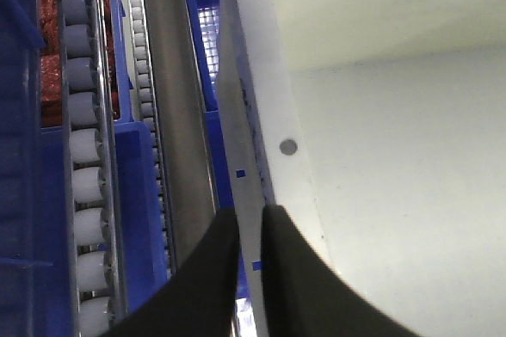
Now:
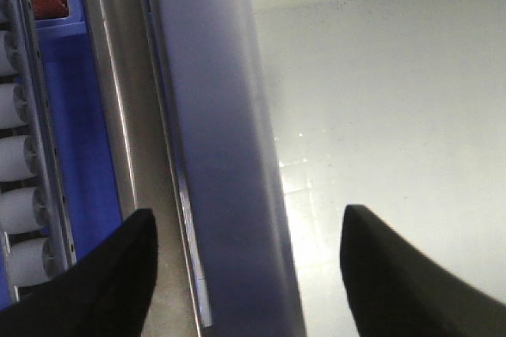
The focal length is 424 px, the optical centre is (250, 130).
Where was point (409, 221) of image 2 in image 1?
[412, 234]
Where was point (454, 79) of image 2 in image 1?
[435, 121]
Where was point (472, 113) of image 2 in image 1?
[454, 146]
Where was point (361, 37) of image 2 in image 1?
[358, 91]
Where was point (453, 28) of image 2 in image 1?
[429, 85]
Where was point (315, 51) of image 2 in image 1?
[323, 100]
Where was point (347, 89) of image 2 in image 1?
[350, 128]
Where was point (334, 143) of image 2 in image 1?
[343, 169]
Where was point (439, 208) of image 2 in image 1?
[437, 223]
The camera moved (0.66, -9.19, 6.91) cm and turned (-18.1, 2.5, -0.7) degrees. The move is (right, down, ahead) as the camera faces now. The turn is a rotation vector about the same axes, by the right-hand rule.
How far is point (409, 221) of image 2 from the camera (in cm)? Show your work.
Match in image 1: (412, 234)
Lens distortion: small
With the camera's turn undone = (412, 234) rotated by (18.1, -2.5, 0.7) degrees = (387, 99)
Shift in y = 99 - 221 = -122 px
Pixels from centre = 99 - 130 = -31 px
Depth = (focal length * move down - pixels from centre * move ahead) / shift = (424 * (-9.19) - (-31) * 6.91) / (-122) = (-3896.56 - (-214.21)) / (-122) = -3682.35 / (-122) = 30.2 cm
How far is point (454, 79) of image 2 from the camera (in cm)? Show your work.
Match in image 1: (435, 121)
Lens distortion: small
With the camera's turn undone = (435, 121) rotated by (18.1, -2.5, 0.7) degrees = (424, -15)
Shift in y = -15 - 79 = -94 px
Pixels from centre = -15 - 130 = -145 px
Depth = (focal length * move down - pixels from centre * move ahead) / shift = (424 * (-9.19) - (-145) * 6.91) / (-94) = (-3896.56 - (-1001.95)) / (-94) = -2894.61 / (-94) = 30.8 cm
